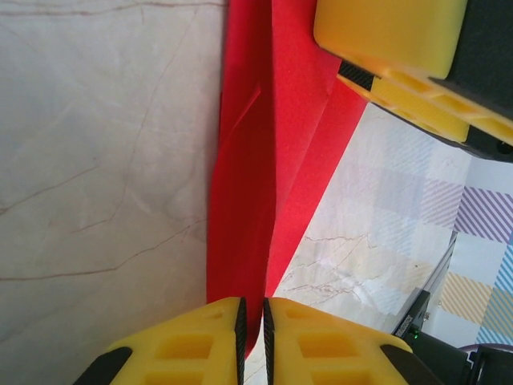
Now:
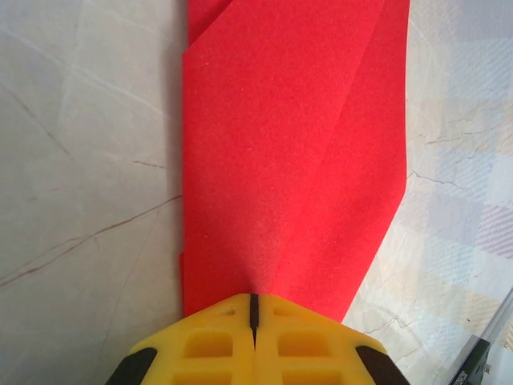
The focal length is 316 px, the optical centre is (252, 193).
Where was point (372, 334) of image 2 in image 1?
[348, 242]
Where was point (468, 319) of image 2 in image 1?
[416, 265]
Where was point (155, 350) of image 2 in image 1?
on the gripper
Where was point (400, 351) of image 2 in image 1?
[367, 272]
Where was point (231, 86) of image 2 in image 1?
out of view
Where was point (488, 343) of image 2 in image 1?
[428, 294]
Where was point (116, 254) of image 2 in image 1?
[157, 37]
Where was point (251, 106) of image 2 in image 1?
out of view
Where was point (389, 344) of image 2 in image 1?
[359, 260]
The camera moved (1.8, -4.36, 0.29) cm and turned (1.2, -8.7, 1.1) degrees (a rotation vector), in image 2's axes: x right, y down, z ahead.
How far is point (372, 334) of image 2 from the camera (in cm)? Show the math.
Same point in image 1: (348, 242)
Lens distortion: small
Without the rotation = (348, 242) rotated by (-1.2, 8.7, -1.1) degrees = (405, 250)
Parallax in y = 250 - 334 = -84 px
Pixels from centre = 250 - 193 = 57 px
Depth = (focal length · move down - pixels from centre · move ahead) / parallax = (316 · (-4.36) - 57 · 0.29) / (-84) = (-1377.76 - 16.53) / (-84) = -1394.29 / (-84) = 16.6 cm
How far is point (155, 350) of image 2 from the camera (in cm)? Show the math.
Same point in image 1: it moves with the camera, so can't triangulate
Depth by eye ≈ 6.1 cm
